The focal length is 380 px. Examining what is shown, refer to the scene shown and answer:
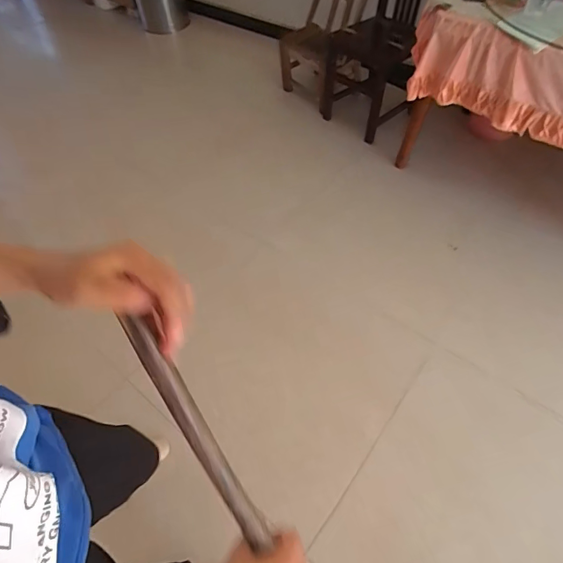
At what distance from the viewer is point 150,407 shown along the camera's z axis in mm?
1276

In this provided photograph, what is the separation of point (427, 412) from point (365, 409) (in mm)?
211

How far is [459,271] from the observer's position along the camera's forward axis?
1.603 metres

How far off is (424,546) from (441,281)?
922 millimetres

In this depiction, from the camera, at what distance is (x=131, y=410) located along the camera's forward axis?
1.258 m

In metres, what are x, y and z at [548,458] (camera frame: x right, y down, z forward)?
(0.842, 0.556, 1.265)

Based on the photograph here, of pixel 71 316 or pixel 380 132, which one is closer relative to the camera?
pixel 71 316

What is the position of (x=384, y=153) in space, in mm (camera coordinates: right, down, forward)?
(529, -669, 1995)

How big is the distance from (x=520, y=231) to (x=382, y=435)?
1.038 meters

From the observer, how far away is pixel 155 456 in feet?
2.619

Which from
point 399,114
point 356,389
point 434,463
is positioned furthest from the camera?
point 399,114

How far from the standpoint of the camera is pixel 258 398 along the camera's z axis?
1.473 metres

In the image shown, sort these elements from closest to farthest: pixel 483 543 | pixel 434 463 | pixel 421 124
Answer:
1. pixel 483 543
2. pixel 434 463
3. pixel 421 124

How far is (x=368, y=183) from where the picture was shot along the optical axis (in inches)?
79.21

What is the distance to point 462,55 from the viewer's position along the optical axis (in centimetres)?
127.3

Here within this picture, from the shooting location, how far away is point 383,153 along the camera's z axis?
1.996 metres

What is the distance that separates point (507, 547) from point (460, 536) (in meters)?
0.120

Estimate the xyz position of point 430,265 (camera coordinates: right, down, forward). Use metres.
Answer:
(0.633, -0.071, 1.658)

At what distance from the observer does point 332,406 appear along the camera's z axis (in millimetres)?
1446

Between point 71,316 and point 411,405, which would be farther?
point 411,405

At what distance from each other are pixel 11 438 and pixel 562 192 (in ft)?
6.453

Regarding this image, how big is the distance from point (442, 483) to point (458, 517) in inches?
3.75
